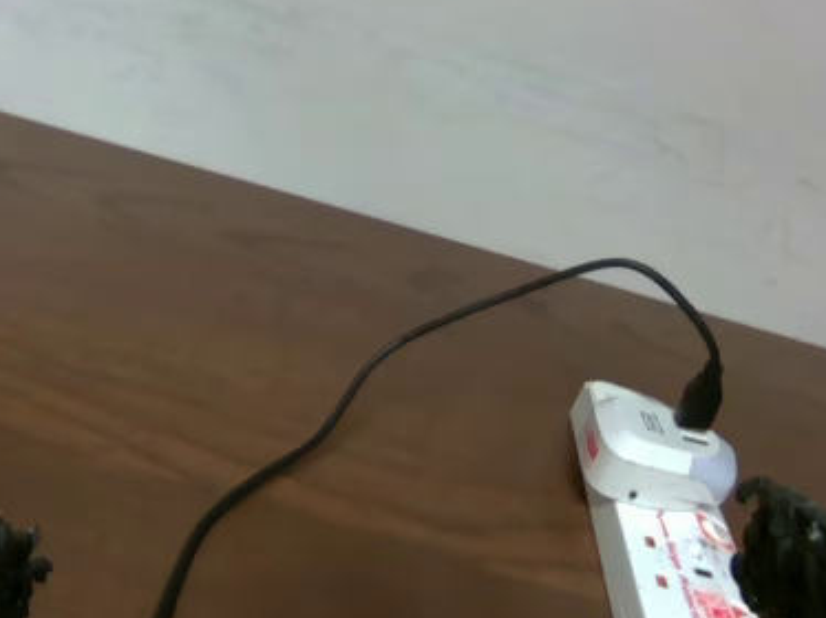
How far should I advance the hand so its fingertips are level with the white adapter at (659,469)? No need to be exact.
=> about 20 cm
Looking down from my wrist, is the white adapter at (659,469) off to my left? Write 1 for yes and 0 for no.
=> 0
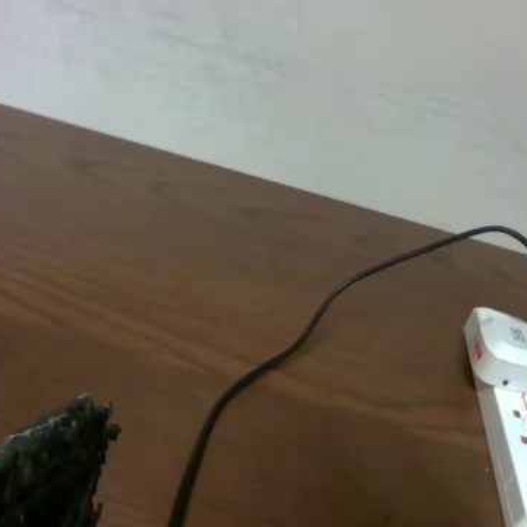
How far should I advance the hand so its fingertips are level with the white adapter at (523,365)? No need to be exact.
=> about 20 cm
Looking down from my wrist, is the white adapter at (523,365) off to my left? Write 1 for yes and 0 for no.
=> 0
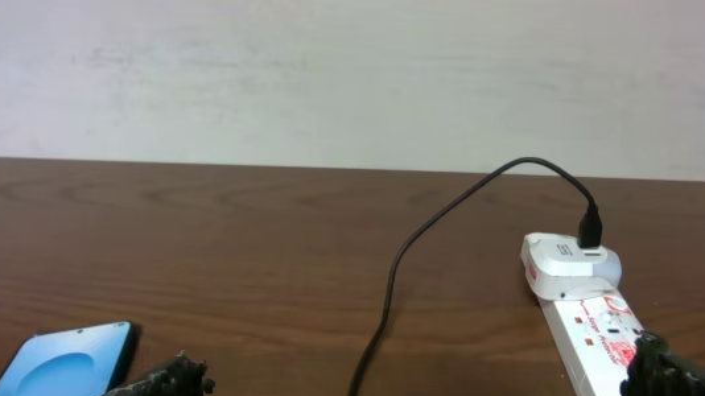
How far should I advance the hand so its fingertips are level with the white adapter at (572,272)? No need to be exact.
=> about 21 cm
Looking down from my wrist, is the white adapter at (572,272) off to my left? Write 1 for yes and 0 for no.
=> 0
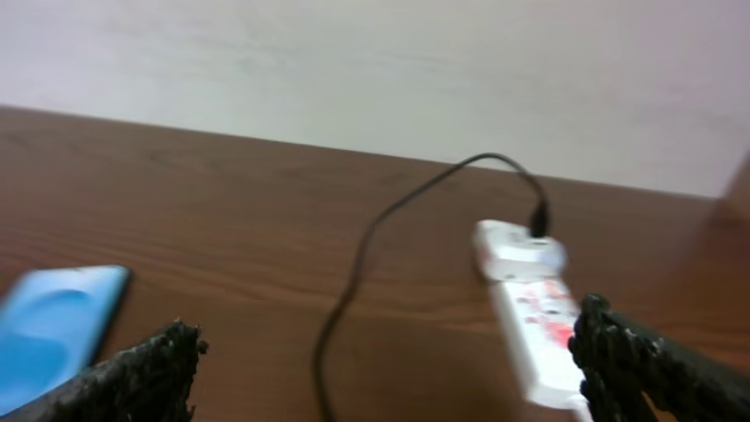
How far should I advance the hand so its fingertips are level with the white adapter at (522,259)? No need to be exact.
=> about 21 cm
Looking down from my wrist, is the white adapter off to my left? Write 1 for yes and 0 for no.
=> 0
